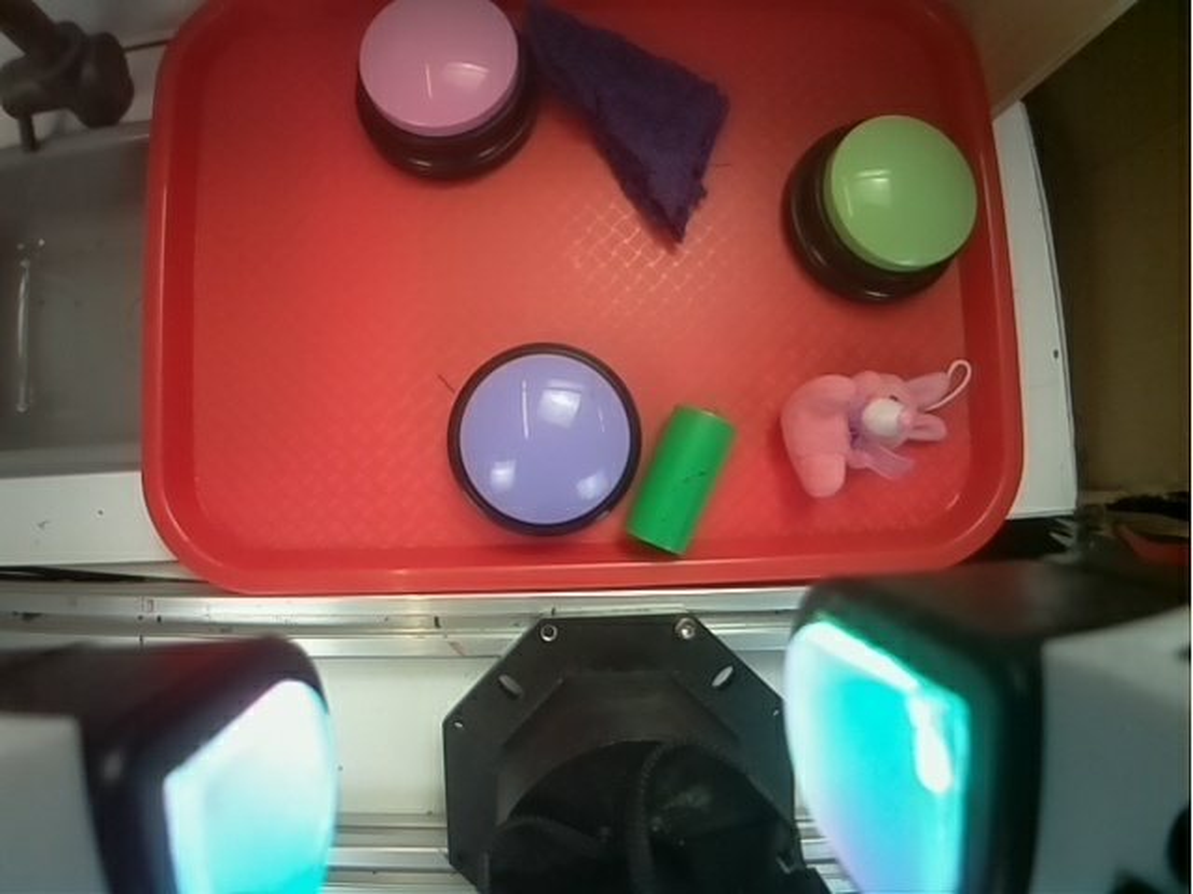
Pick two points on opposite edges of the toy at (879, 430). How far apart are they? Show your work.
Physical span ≈ 4.5 cm
Opposite edges: (873, 374), (884, 476)
Span in pixels = sqrt((884 - 873)^2 + (476 - 374)^2) = 103 px
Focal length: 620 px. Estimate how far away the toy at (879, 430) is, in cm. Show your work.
Distance from the camera = focal length * physical span / span in pixels = 620 * 4.5 / 103 = 27.1 cm
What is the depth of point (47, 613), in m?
0.28
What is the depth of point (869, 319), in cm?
29.6
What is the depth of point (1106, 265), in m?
0.29
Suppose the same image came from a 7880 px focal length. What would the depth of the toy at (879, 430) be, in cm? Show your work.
Distance from the camera = focal length * physical span / span in pixels = 7880 * 4.5 / 103 = 344.3 cm
